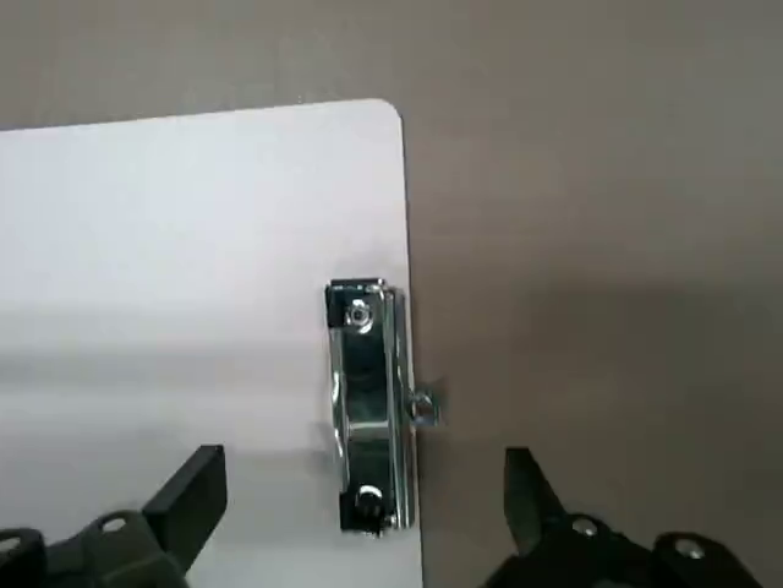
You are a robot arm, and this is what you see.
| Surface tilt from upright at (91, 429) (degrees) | 90 |
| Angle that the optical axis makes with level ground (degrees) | 81 |
